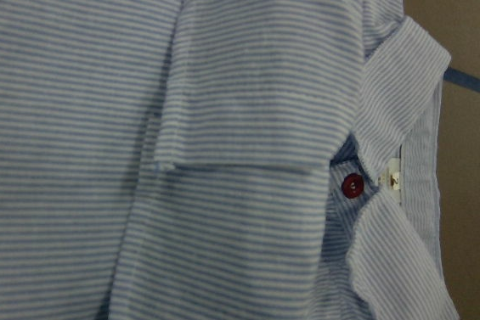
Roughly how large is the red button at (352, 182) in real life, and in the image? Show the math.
Real span ≈ 1.3 cm
Opposite edges: (352, 173), (352, 198)
Span in pixels = 198 - 173 = 25 px
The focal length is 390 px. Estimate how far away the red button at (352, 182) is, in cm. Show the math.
Distance = focal length * real span / span in pixels = 390 * 1.3 / 25 = 20.3 cm
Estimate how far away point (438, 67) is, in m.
0.23
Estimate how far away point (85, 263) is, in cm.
13.7
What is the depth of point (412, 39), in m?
0.22
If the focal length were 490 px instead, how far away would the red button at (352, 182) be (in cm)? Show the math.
Distance = focal length * real span / span in pixels = 490 * 1.3 / 25 = 25.5 cm
